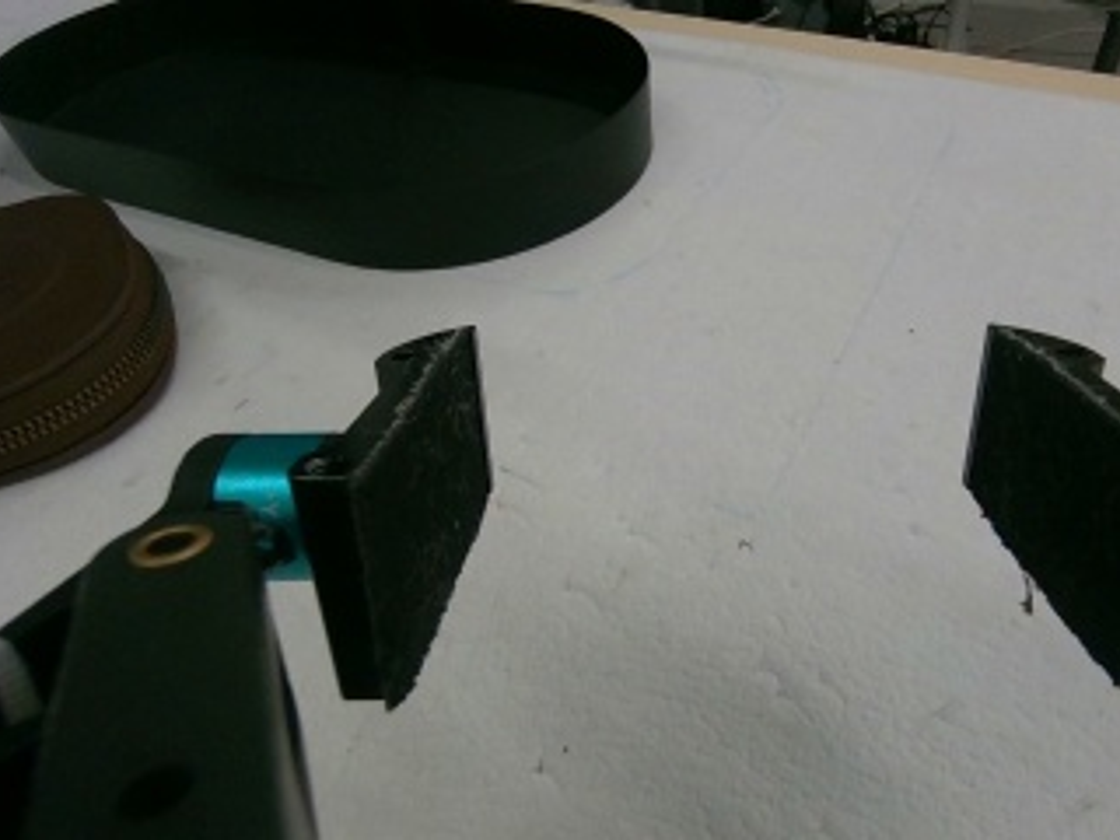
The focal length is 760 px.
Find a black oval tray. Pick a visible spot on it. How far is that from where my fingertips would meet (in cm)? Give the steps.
Where the fingertips would meet: pixel (727, 463), depth ≈ 11.2 cm
Black oval tray: pixel (383, 134), depth ≈ 32.2 cm
Ahead = object depth - fingertip depth = 32.2 - 11.2 = 21.0 cm
Right of the fingertips ≈ -13.0 cm
Down from the fingertips ≈ -12.7 cm
Distance = sqrt(ahead^2 + right^2 + down^2) = sqrt(21.0^2 + (-13.0)^2 + (-12.7)^2) = 27.8 cm
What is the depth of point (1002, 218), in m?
0.25
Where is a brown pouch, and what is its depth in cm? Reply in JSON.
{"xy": [47, 292], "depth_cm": 21.1}
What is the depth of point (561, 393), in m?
0.21
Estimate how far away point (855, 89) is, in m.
0.33
